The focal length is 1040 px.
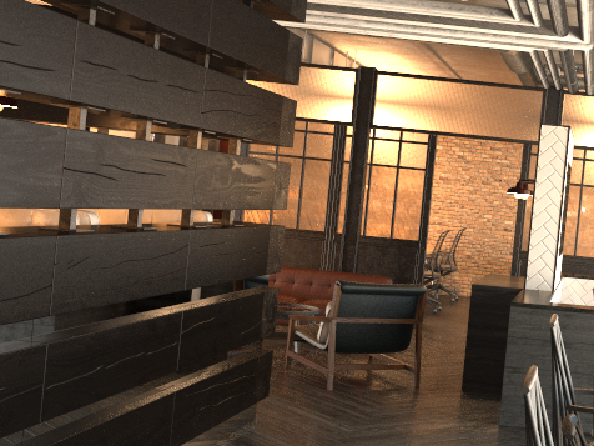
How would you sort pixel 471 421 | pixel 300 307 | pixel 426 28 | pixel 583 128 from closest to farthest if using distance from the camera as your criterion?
pixel 471 421
pixel 426 28
pixel 300 307
pixel 583 128

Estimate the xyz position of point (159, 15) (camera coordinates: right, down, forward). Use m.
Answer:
(-0.54, -0.87, 4.80)

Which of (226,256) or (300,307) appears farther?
(300,307)

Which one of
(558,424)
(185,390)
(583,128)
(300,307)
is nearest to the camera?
(558,424)

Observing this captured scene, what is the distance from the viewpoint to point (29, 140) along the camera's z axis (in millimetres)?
3958

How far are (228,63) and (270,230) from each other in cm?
108

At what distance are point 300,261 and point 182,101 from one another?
7.59m

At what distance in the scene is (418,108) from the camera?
36.7 feet

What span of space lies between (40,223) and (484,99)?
269 inches

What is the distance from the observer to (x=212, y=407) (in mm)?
5915

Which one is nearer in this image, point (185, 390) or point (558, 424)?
point (558, 424)

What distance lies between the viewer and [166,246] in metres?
5.12

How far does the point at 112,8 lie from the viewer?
4.45 m

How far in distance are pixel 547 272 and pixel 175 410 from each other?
3465mm

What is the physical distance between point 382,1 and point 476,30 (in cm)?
78

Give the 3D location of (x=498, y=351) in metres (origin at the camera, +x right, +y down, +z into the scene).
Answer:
(1.50, 1.00, 7.99)

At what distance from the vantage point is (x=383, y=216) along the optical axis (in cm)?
1237

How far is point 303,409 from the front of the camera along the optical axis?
7.16 metres

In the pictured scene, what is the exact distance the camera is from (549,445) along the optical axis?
2.83m

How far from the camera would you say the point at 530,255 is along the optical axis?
311 inches

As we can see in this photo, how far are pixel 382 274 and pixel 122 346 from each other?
25.4 feet

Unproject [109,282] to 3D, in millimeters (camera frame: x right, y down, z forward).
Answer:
(-697, 240, 4626)

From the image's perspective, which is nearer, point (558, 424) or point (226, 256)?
point (558, 424)
